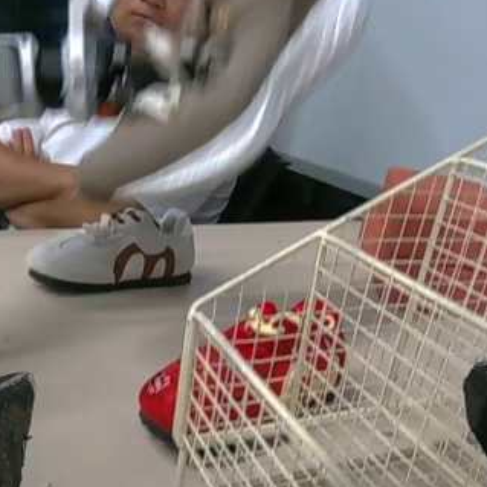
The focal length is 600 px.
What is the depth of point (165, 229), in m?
0.56
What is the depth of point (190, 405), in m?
0.29
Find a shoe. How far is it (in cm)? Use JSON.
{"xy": [263, 338], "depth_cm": 36.5}
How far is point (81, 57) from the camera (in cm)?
37.3
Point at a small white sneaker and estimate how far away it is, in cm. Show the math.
Location: (132, 249)
Edge pixels: (27, 256), (193, 243)
Size in the image = sqrt((193 - 27)^2 + (256 - 243)^2) = 167 px
Physical size ≈ 15.0 cm
Distance from the camera = focal length * physical size / size in the image = 600 * 15.0 / 167 = 53.9 cm
